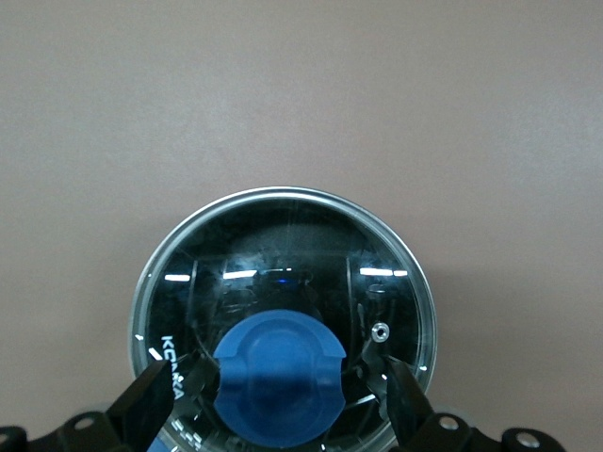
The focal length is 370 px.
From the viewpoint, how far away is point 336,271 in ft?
0.677

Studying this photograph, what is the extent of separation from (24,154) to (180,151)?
0.388ft

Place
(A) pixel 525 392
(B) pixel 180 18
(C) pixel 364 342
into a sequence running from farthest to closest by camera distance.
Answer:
(A) pixel 525 392, (B) pixel 180 18, (C) pixel 364 342

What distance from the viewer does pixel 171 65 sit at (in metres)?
0.273

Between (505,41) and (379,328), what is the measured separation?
0.787 ft

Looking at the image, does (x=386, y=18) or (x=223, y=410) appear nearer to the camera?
(x=223, y=410)

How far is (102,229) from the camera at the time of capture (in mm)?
281

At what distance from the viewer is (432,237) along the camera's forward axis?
0.288m

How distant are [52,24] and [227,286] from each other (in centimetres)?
24.2

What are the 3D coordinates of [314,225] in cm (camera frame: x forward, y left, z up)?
(20.7, -0.5, 0.3)

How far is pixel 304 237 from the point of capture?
0.207 meters

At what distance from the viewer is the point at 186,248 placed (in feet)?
0.657

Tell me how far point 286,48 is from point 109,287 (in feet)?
0.754

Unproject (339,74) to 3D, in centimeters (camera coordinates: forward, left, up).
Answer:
(27.6, -2.7, 11.8)

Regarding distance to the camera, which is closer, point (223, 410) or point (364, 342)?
point (223, 410)

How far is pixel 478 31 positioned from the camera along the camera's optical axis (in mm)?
276

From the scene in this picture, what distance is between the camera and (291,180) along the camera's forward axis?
0.281 metres

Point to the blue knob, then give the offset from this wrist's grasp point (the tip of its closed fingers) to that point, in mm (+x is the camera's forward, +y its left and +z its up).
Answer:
[278, 377], offset (-9, 1, -1)
